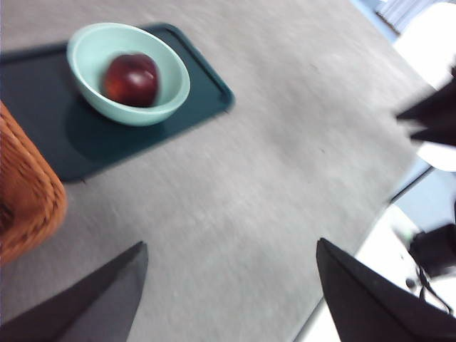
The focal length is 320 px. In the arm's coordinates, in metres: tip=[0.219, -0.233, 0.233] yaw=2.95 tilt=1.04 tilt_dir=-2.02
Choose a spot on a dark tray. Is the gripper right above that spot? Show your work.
Dark tray: pixel (80, 142)
Where the gripper would land: (139, 338)
Error right in the image ≈ -0.093 m
Error up in the image ≈ 0.176 m
Image right, in the arm's axes = (cos(yaw), sin(yaw)) = (cos(2.95), sin(2.95)) = (-0.982, 0.190)
Image up, in the arm's axes = (-sin(yaw), cos(yaw)) = (-0.190, -0.982)
Move = error right * image right + error up * image up = -0.093 * (-0.982, 0.190) + 0.176 * (-0.190, -0.982) = (0.058, -0.191) m
Goal = tip + move = (0.219, -0.233) + (0.058, -0.191) = (0.277, -0.424) m
Distance to move = sqrt(0.058^2 + (-0.191)^2) = 0.200 m
Lined up (within 0.02 m)? 0.200 >= 0.02, so no
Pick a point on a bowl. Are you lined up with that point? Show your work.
Bowl: pixel (97, 43)
Where the gripper would land: (139, 338)
Error right in the image ≈ -0.102 m
Error up in the image ≈ 0.275 m
Image right, in the arm's axes = (cos(yaw), sin(yaw)) = (cos(2.95), sin(2.95)) = (-0.982, 0.190)
Image up, in the arm's axes = (-sin(yaw), cos(yaw)) = (-0.190, -0.982)
Move = error right * image right + error up * image up = -0.102 * (-0.982, 0.190) + 0.275 * (-0.190, -0.982) = (0.048, -0.289) m
Goal = tip + move = (0.219, -0.233) + (0.048, -0.289) = (0.267, -0.522) m
Distance to move = sqrt(0.048^2 + (-0.289)^2) = 0.293 m
Lined up (within 0.02 m)? 0.293 >= 0.02, so no
